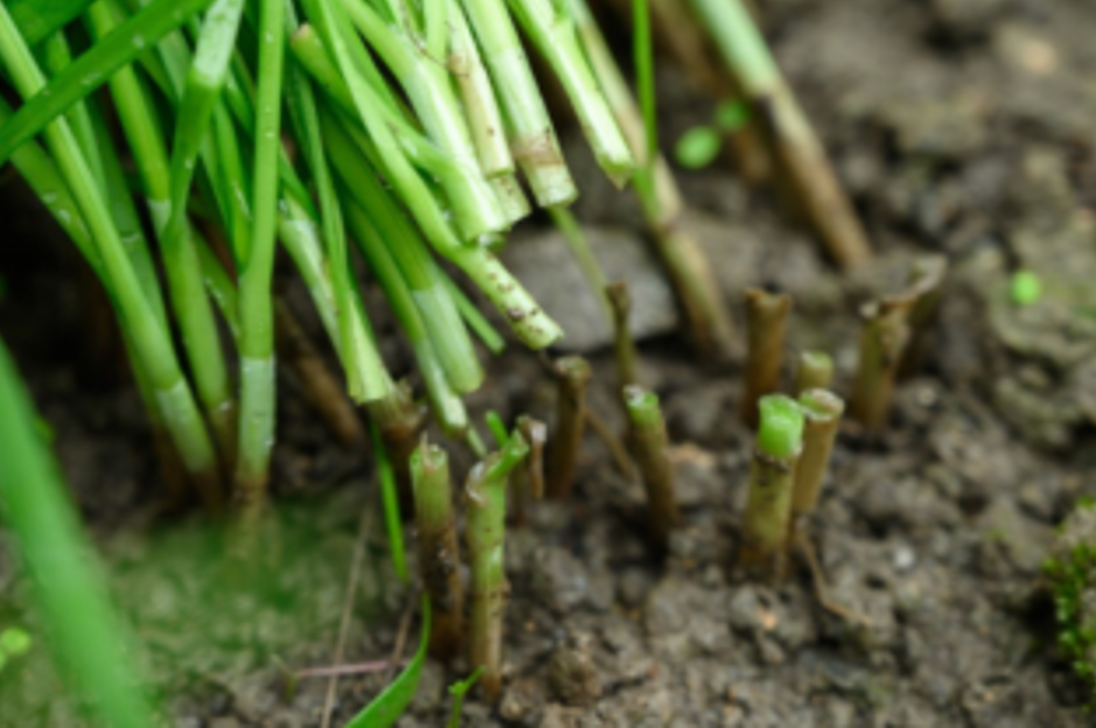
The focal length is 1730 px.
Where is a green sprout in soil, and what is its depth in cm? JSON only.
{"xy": [491, 551], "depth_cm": 20.4}
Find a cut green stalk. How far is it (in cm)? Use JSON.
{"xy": [264, 243], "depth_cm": 19.9}
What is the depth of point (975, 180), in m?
0.272
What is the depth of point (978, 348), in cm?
25.1
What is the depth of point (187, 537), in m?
0.229
